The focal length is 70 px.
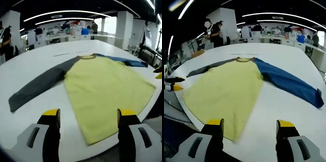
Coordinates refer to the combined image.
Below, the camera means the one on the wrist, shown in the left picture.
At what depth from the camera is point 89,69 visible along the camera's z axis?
32.7 cm

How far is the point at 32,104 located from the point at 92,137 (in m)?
0.20

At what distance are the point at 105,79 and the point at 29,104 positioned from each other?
299 mm

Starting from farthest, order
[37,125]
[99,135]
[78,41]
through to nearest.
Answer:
[78,41]
[99,135]
[37,125]

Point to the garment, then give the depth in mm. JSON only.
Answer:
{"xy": [107, 91], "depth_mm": 226}

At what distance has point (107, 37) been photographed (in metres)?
2.44

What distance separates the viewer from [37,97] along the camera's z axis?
0.21 metres

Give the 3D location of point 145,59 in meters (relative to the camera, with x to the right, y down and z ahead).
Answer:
(1.879, -0.643, 1.385)

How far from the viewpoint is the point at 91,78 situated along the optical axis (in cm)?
28.1

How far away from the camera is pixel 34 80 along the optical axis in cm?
28.0

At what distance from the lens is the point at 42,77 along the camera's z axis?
294 mm

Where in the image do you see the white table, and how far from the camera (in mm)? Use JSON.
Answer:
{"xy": [28, 71], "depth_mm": 356}

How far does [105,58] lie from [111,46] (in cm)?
48.2

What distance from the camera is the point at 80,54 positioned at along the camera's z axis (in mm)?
504

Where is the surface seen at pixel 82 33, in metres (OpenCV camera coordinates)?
(0.014, -1.757, 2.223)

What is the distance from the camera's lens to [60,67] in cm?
35.7

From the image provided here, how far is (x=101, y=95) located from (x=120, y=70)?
0.20m

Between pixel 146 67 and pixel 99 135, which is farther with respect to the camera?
pixel 146 67

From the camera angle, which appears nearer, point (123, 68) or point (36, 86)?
point (36, 86)
